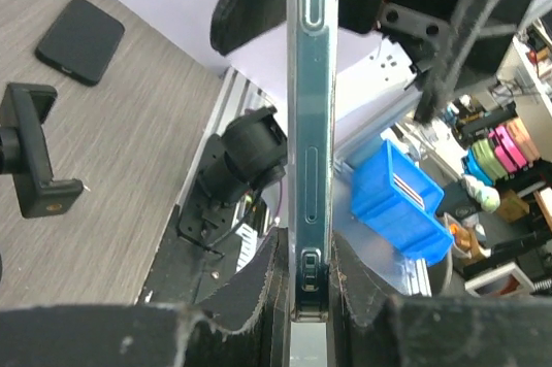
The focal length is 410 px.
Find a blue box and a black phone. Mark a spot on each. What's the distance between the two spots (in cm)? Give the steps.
Blue box: at (395, 198), depth: about 76.9 cm
Black phone: at (79, 43), depth: about 52.3 cm
Difference across the image: about 50.5 cm
Depth difference = 76.9 - 52.3 = 24.6 cm
Total distance = sqrt(difference across the image^2 + depth difference^2) = sqrt(50.5^2 + 24.6^2) = 56.2 cm
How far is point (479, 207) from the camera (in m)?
3.46
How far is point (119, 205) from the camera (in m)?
0.45
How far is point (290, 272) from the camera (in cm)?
10.8
